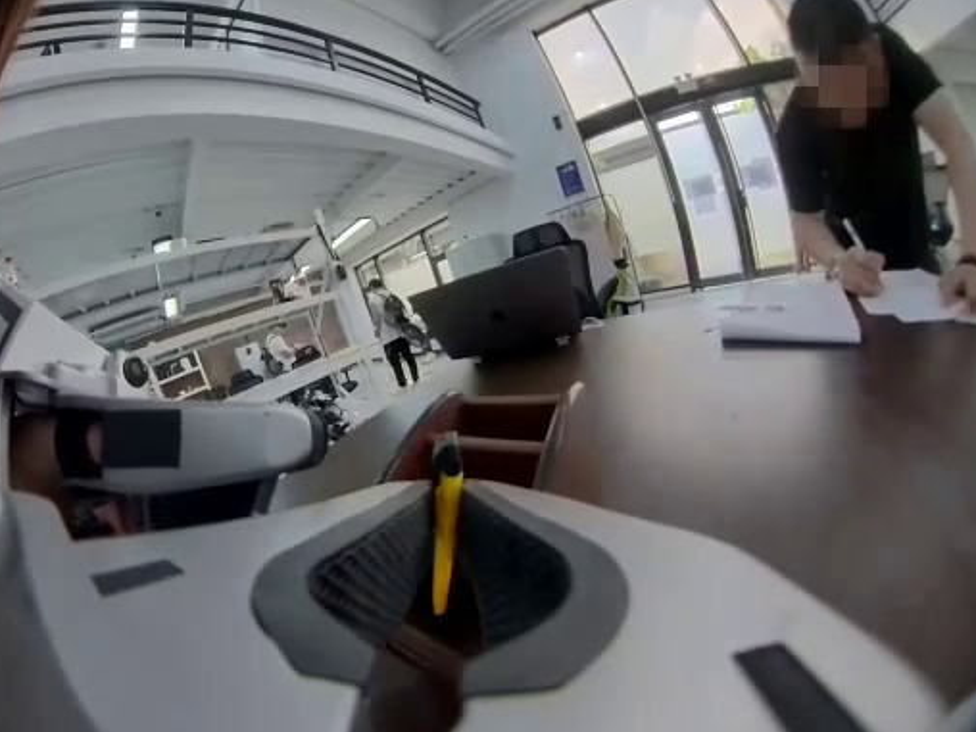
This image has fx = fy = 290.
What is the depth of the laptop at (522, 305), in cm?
57.6
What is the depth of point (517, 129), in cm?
356.2
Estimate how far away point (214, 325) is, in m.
1.195
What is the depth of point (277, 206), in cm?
292.2
